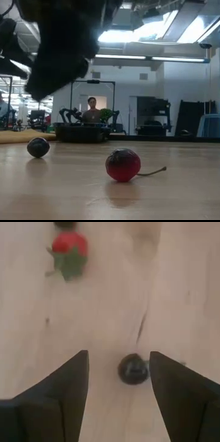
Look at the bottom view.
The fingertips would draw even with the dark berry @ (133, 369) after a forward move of 1.5 in.
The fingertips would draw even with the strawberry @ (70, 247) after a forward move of 3.6 in.
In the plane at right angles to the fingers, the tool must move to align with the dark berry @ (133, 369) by 0.5 in to the right and 1.0 in down.
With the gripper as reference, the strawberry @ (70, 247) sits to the left.
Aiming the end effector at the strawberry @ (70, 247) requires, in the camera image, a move up.
